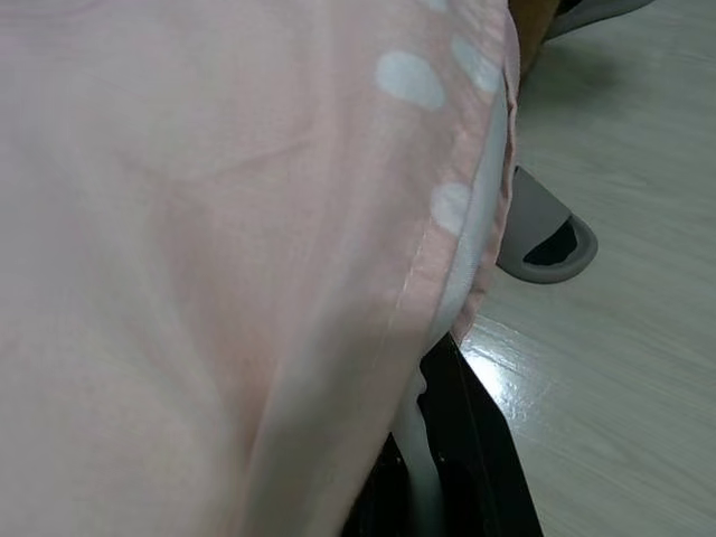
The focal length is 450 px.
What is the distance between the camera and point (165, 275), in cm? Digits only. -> 8.2
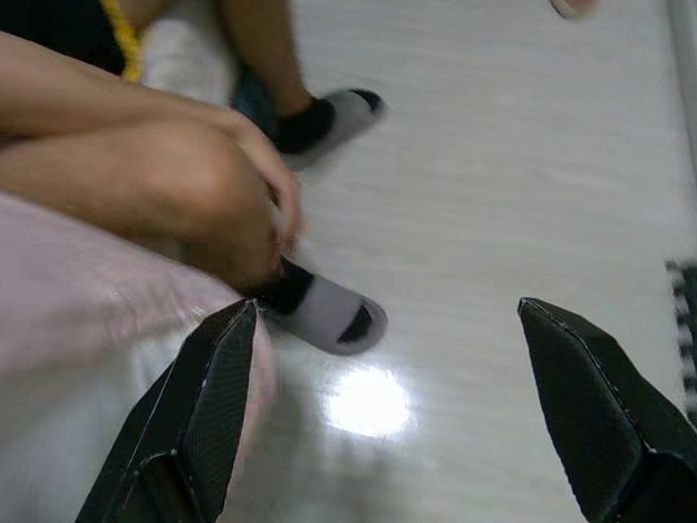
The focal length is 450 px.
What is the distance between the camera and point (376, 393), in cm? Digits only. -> 74.6
